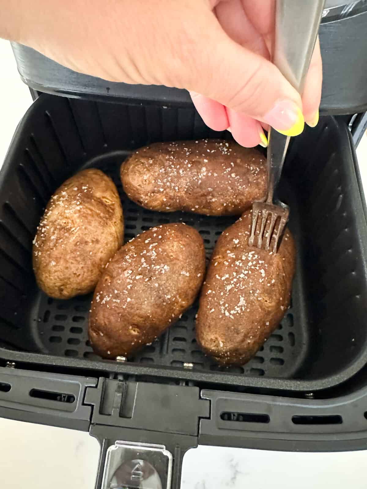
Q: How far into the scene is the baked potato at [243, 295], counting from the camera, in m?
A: 0.358
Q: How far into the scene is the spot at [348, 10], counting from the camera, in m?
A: 0.305
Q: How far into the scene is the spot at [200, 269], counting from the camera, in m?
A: 0.382
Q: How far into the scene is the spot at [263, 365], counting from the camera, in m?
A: 0.378
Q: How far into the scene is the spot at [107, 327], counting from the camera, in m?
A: 0.358
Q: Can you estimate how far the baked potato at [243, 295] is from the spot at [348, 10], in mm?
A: 197
